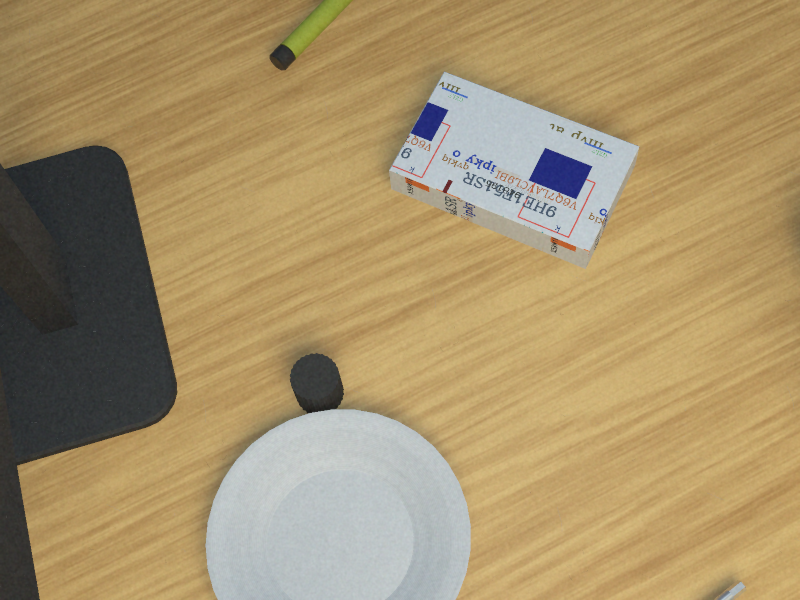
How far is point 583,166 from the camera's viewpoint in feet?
2.787

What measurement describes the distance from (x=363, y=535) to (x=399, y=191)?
0.246m

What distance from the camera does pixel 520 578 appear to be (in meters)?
0.770

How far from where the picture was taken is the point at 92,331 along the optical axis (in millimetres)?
841

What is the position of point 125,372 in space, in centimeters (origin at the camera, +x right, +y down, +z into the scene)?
(-18.2, 4.8, 82.8)

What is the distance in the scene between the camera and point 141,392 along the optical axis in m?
0.822

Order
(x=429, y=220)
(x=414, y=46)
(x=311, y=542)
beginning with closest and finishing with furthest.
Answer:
(x=311, y=542)
(x=429, y=220)
(x=414, y=46)

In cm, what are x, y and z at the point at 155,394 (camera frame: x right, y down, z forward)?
(-16.1, 6.2, 82.1)

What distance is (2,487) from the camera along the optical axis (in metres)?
0.656

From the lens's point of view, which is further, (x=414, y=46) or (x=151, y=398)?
(x=414, y=46)

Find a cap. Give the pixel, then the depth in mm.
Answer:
[316,383], 794 mm

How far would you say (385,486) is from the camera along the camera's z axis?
31.25 inches

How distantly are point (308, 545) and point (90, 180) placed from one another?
309 mm

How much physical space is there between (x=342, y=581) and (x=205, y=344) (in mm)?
188

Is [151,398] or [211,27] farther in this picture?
[211,27]

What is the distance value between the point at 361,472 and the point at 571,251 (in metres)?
0.204

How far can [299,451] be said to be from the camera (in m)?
0.798

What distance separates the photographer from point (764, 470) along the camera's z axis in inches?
31.04
